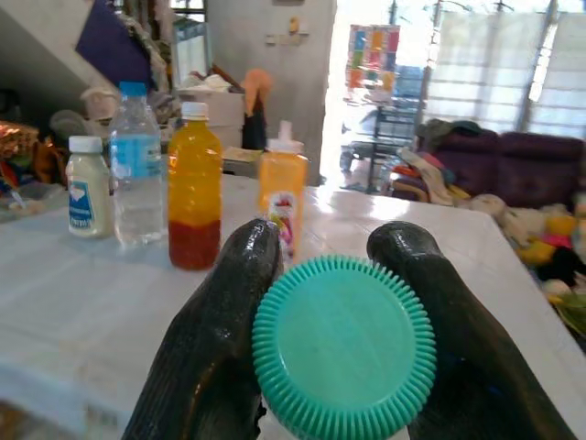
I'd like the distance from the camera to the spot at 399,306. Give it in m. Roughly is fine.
0.07m
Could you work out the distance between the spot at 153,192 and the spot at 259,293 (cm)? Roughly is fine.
47cm
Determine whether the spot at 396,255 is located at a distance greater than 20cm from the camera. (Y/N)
N
